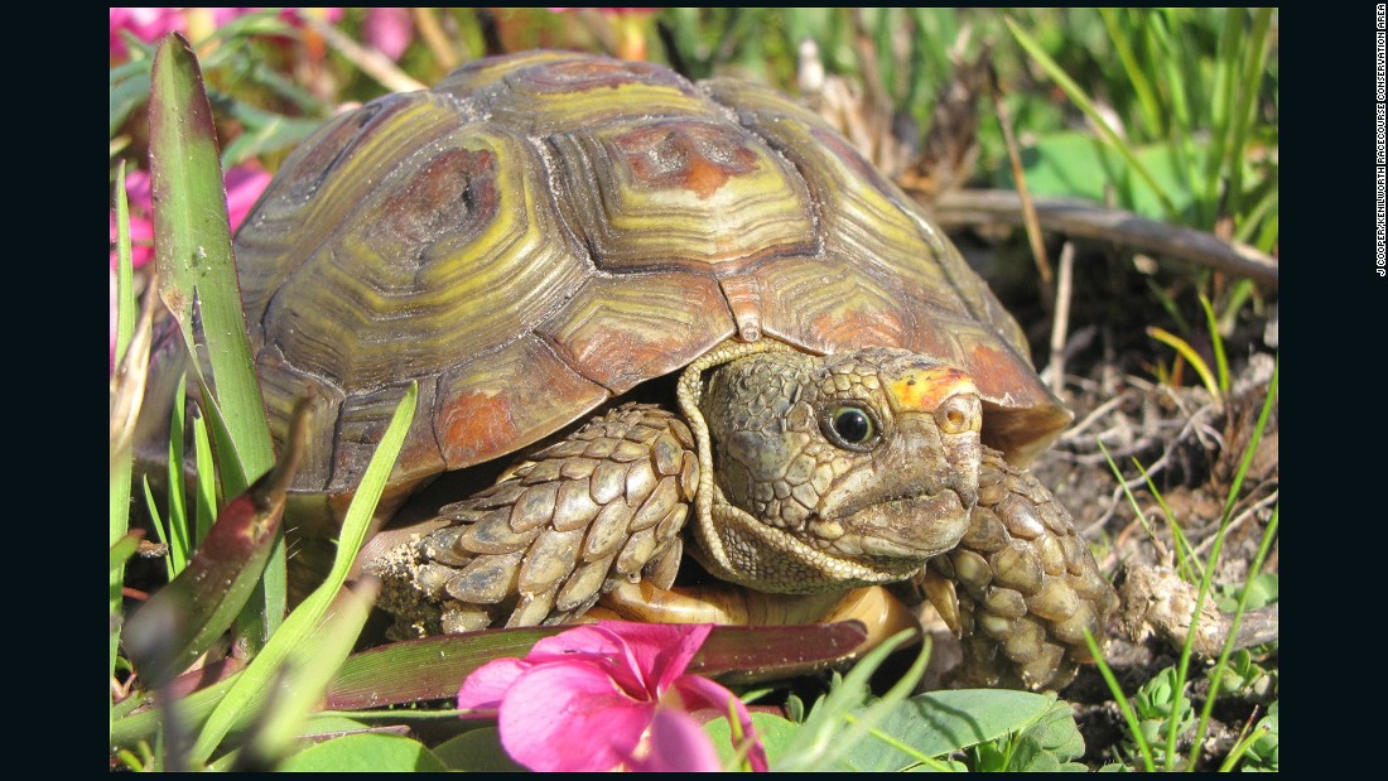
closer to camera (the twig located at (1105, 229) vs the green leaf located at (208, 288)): green leaf
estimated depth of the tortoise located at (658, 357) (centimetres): 13.8
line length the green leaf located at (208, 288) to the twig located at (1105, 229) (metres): 0.109
